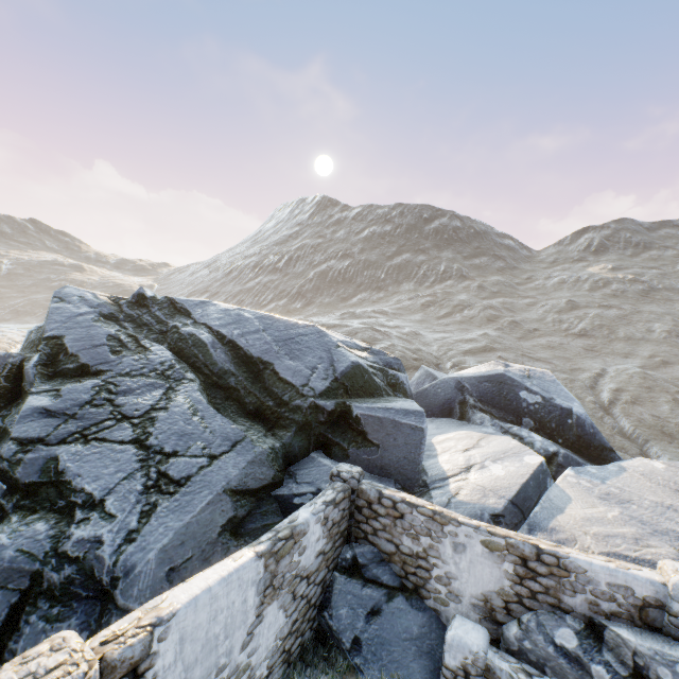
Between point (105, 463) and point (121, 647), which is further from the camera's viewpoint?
point (105, 463)

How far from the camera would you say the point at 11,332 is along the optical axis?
2633 inches

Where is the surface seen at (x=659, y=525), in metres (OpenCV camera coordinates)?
(8.23, 4.79, 8.73)

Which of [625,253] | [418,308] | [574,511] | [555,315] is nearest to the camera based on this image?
[574,511]

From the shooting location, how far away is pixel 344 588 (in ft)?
24.3

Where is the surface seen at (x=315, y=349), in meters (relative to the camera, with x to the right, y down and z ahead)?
(-0.90, 0.38, 12.80)

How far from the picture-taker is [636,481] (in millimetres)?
10484

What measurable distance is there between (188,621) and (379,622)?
450cm

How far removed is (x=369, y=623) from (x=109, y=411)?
8045 millimetres

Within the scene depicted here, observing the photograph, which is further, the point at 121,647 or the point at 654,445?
the point at 654,445

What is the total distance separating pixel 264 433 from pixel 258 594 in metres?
4.67

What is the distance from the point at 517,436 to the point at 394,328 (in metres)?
34.5

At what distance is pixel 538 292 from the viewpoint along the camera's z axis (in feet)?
217

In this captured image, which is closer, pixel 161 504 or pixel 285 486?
pixel 161 504

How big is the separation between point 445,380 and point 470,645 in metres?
11.4

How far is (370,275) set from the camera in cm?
7956

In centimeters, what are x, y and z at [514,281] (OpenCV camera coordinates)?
(3717, -1232, 7231)

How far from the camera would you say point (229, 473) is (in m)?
7.92

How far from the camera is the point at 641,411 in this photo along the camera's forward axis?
27.4 metres

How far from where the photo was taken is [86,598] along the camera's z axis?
6.34 meters

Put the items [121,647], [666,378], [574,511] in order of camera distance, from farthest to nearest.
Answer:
[666,378], [574,511], [121,647]

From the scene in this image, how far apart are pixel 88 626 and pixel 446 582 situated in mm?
6880

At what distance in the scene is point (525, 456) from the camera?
431 inches
